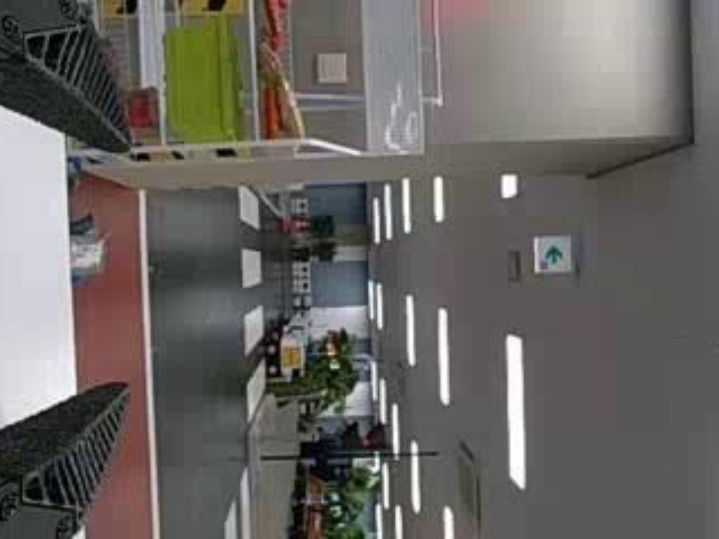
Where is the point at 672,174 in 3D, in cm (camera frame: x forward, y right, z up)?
(232.9, 142.6, 43.8)

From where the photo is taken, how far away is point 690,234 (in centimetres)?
223.4

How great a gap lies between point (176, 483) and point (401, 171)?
2.749 m

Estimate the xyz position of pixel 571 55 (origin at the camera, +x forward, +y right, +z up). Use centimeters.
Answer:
(214.2, 90.2, 91.9)

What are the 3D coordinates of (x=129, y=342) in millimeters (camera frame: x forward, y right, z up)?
(2684, -1321, -419)

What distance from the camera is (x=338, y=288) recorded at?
11697 millimetres

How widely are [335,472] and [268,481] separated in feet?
18.698

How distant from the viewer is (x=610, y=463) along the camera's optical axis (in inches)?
114.97

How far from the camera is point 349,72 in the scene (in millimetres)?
2086

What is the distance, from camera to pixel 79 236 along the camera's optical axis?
6.119ft

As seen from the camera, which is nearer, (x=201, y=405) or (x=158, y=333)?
(x=158, y=333)

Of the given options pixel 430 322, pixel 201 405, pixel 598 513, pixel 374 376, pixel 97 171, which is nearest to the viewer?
pixel 97 171

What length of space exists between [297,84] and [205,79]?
0.760 metres

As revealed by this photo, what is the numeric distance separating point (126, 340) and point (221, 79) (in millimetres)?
1847

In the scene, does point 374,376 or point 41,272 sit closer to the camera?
point 41,272

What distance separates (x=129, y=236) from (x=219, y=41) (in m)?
1.724

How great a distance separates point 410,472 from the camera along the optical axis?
9.236 m

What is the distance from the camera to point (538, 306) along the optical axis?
12.446 feet

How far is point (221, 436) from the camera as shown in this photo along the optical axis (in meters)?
4.953

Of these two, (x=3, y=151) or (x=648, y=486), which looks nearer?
(x=3, y=151)

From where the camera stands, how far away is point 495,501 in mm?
4866

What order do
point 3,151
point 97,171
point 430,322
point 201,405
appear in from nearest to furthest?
point 3,151, point 97,171, point 201,405, point 430,322

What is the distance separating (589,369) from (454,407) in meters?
3.332
